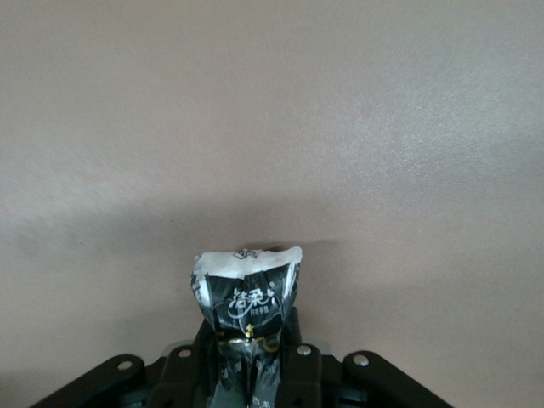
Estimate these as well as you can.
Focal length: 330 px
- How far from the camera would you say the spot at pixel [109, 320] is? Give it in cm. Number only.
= 18.1
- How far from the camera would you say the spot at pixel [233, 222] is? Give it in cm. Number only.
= 17.4
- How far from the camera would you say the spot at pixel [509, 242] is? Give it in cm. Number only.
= 16.7
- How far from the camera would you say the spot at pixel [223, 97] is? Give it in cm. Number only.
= 17.1
